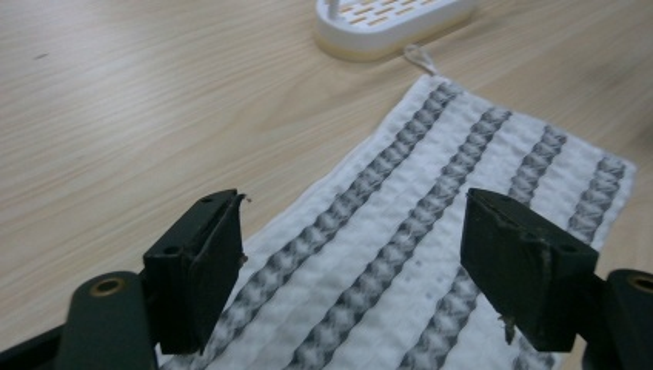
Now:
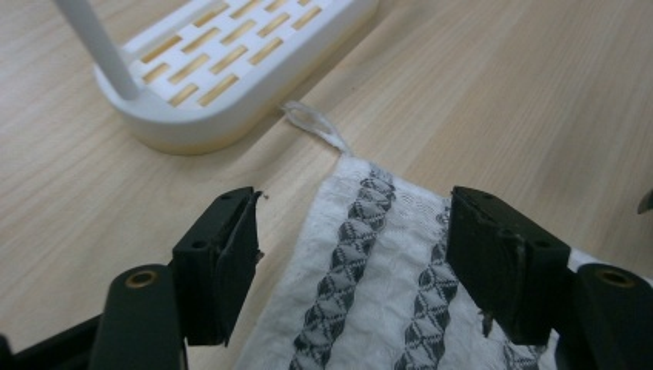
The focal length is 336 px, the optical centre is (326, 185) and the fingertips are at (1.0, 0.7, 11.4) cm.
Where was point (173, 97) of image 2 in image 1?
[352, 20]
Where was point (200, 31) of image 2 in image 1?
out of view
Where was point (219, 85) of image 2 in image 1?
[378, 20]
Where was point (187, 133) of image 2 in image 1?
[352, 41]
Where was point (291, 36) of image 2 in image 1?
[420, 8]
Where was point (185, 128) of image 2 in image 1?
[353, 37]
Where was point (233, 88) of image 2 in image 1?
[385, 22]
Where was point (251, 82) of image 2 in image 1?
[395, 22]
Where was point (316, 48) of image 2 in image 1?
[432, 19]
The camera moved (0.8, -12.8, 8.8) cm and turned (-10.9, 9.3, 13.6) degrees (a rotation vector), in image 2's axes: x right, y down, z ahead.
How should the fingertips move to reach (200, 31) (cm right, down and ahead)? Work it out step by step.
Match in image 1: out of view, so can't triangulate
Estimated depth ≈ 15.9 cm
Right of the camera = (x - centre x) · depth / focal length = (200 - 326) · 15.9 / 336 = -6.0 cm
Down from the camera = (y - centre y) · depth / focal length = (31 - 185) · 15.9 / 336 = -7.3 cm
From the fingertips = (right, down, depth) - fingertips = (-6.0, -7.3, 15.9) - (1.0, 0.7, 11.4) = (-7.0, -8.0, 4.5) cm
Would the fingertips close on that exact spot? no
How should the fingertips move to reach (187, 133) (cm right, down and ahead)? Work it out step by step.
Match in image 1: (352, 41)
Lens distortion: small
With the camera's turn undone = (352, 41) rotated by (10.9, -9.3, -13.6) degrees = (250, -39)
Parallax in y = -39 - 133 = -172 px
Pixels from centre = -39 - 185 = -224 px
Depth = (focal length · move down - pixels from centre · move ahead) / parallax = (336 · (-12.8) - (-224) · 8.8) / (-172) = (-4300.8 - (-1971.2)) / (-172) = -2329.6 / (-172) = 13.5 cm
Right of the camera = (x - centre x) · depth / focal length = (187 - 326) · 13.5 / 336 = -5.6 cm
Down from the camera = (y - centre y) · depth / focal length = (133 - 185) · 13.5 / 336 = -2.1 cm
From the fingertips = (right, down, depth) - fingertips = (-5.6, -2.1, 13.5) - (1.0, 0.7, 11.4) = (-6.6, -2.8, 2.1) cm
Would the fingertips close on that exact spot? no
